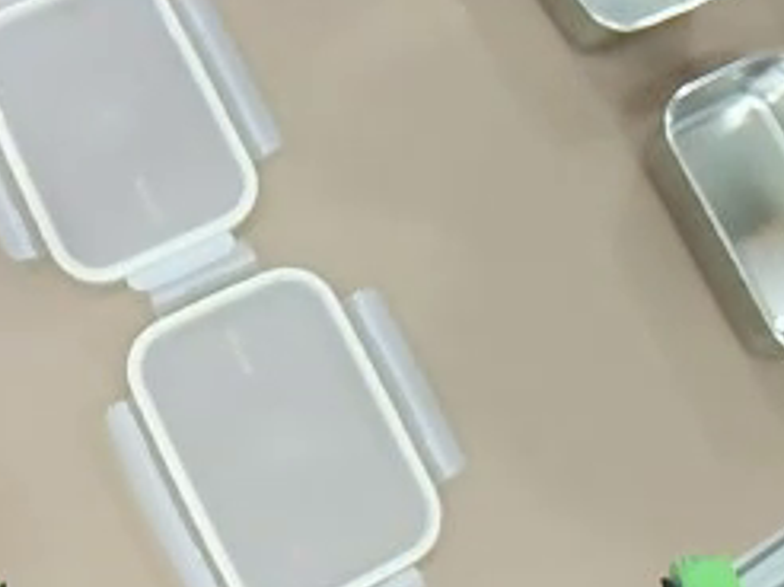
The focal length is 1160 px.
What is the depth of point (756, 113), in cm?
75.4
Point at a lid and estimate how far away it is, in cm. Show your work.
Position in the image: (297, 476)
Opposite edges: (179, 497), (387, 393)
Span in the image = sqrt((387 - 179)**2 + (497 - 393)**2) = 233 px
True span ~ 13.4 cm
Distance = focal length * true span / span in the image = 1160 * 13.4 / 233 = 66.7 cm
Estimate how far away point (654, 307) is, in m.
0.71
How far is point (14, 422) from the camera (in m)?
0.63
